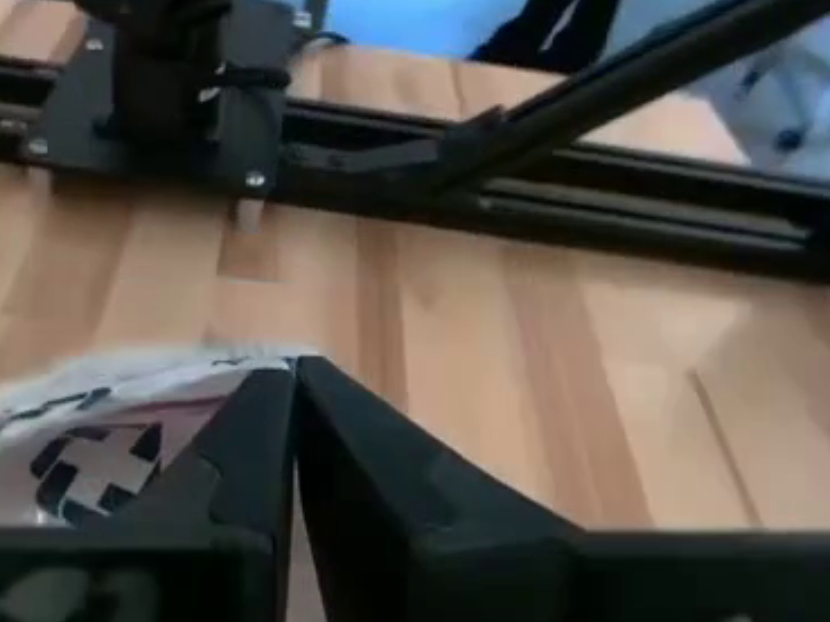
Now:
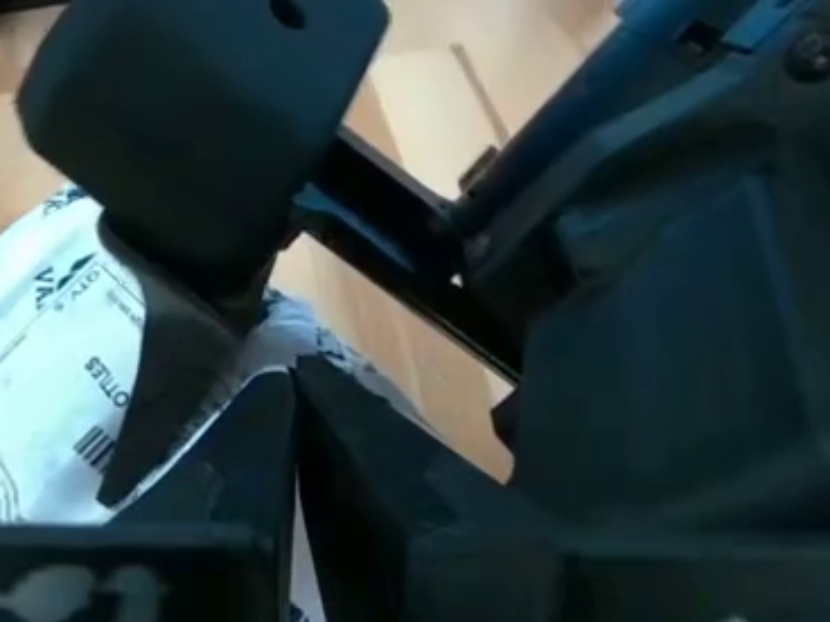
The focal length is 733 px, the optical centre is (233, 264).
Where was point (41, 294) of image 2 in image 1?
hidden
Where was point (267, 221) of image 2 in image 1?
moved
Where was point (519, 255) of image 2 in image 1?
out of view
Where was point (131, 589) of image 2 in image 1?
on the gripper
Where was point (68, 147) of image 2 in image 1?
moved
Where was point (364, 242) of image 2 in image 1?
out of view
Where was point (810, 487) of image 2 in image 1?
out of view
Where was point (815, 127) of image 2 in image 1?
out of view
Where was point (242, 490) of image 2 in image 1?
on the gripper
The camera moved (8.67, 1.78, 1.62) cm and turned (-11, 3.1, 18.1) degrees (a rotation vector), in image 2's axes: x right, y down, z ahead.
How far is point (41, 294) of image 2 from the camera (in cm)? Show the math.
Match in image 1: hidden, so can't triangulate
Depth ~ 17.6 cm
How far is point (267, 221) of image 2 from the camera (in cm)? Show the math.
Match in image 1: it moved, so can't triangulate
Depth ~ 10.0 cm
